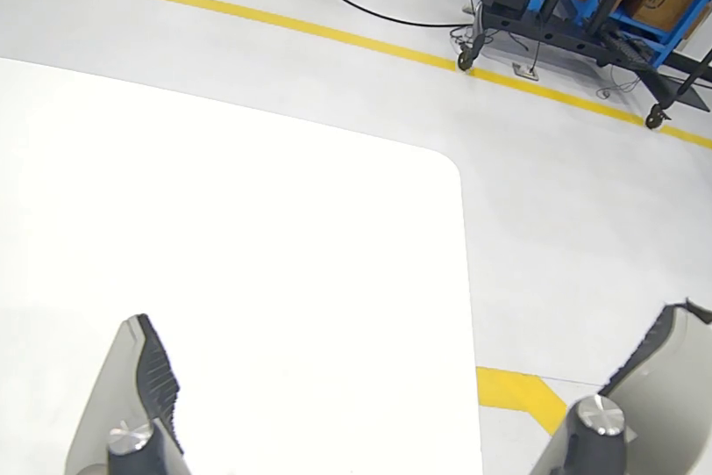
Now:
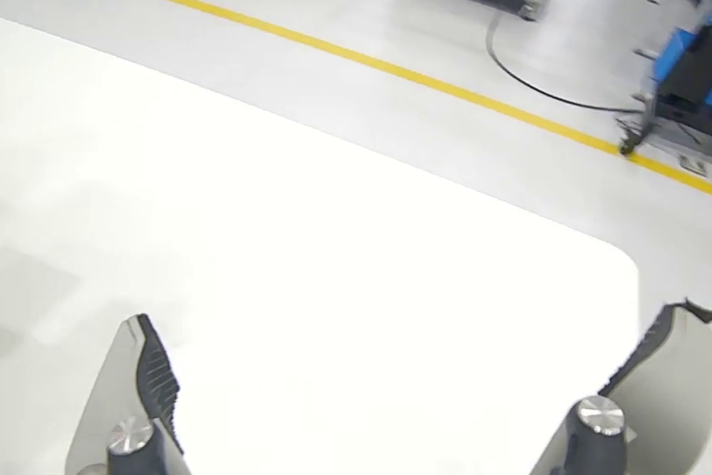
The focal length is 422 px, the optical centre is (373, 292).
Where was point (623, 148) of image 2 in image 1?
[460, 63]
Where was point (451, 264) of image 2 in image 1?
[260, 193]
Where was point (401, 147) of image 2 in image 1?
[237, 92]
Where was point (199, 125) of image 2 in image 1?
out of view
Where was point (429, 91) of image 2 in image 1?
[257, 26]
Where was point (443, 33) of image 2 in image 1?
out of view
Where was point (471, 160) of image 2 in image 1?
[315, 95]
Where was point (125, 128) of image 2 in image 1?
out of view
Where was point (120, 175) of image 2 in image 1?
out of view
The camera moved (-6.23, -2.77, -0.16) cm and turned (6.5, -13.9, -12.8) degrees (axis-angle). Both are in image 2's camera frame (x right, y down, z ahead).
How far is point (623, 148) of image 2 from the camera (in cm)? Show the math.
Match in image 1: (460, 63)
Lens distortion: too large to triangulate
Estimated depth ≈ 170.5 cm
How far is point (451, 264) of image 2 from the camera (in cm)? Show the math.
Match in image 1: (260, 193)
Lens distortion: small
Corrected for the turn = (260, 193) rotated by (-6.5, 13.9, 12.8) degrees = (384, 234)
Parallax in x = 384 - 451 = -67 px
Pixels from centre = 384 - 373 = 11 px
Depth = (focal length * move right - pixels from centre * move ahead) / parallax = (422 * (-6.23) - 11 * (-0.16)) / (-67) = (-2629.06 - (-1.76)) / (-67) = -2627.3 / (-67) = 39.2 cm
